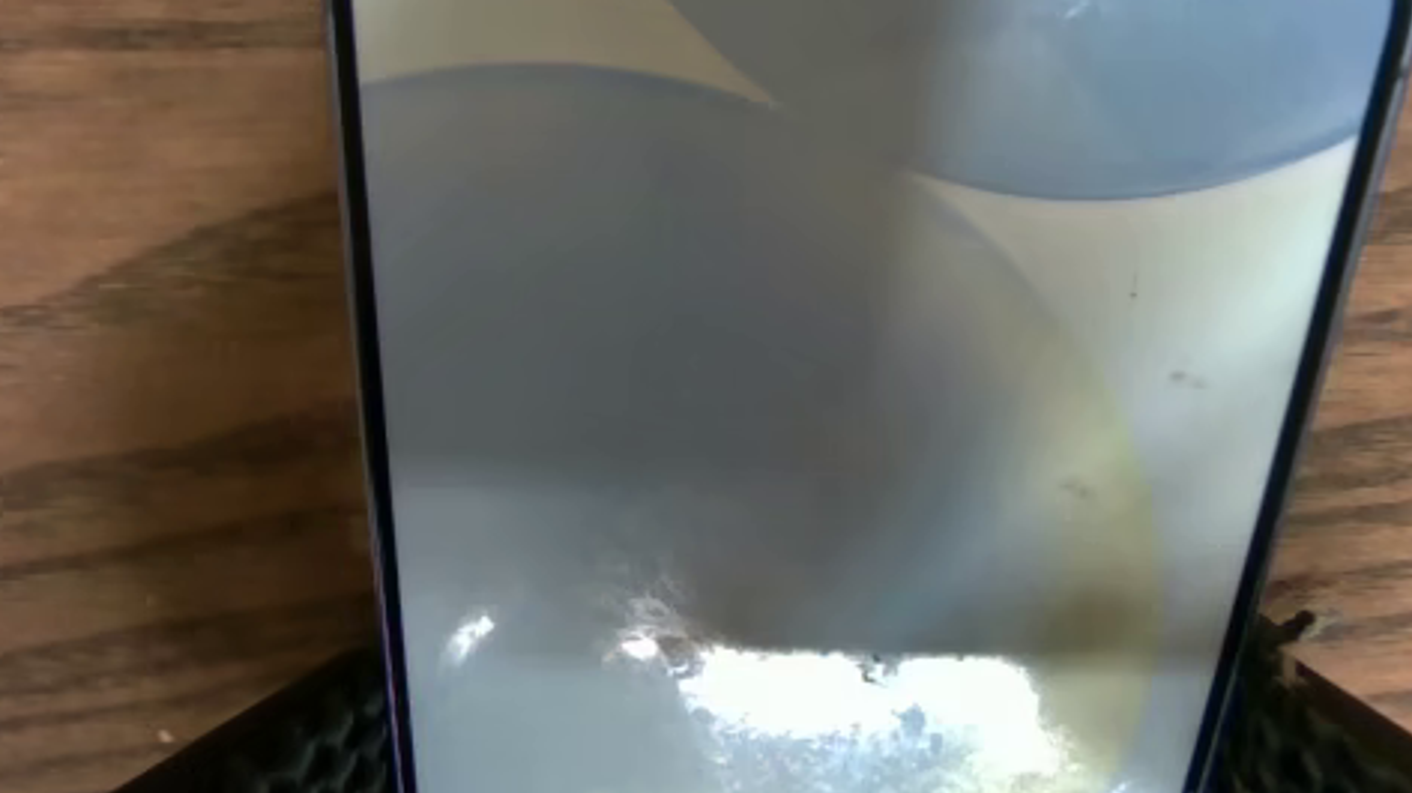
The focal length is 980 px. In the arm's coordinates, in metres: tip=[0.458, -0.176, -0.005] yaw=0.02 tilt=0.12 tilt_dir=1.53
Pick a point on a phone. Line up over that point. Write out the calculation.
Phone: pixel (866, 130)
Going straight down, the gripper lands at: (761, 698)
Gap right in the picture ≈ 0.007 m
Gap up in the picture ≈ 0.056 m
Picture right, in the arm's axes = (cos(yaw), sin(yaw)) = (cos(0.02), sin(0.02)) = (1.000, 0.020)
Picture up, in the arm's axes = (-sin(yaw), cos(yaw)) = (-0.020, 1.000)
Move = gap right × picture right + gap up × picture up = 0.007 × (1.000, 0.020) + 0.056 × (-0.020, 1.000) = (0.006, 0.056) m
New position = tip + move = (0.458, -0.176) + (0.006, 0.056) = (0.464, -0.120) m
Distance to move = √(0.006² + 0.056²) = 0.056 m
Lined up to begin with (within 0.02 m)? 0.056 ≥ 0.02, so no
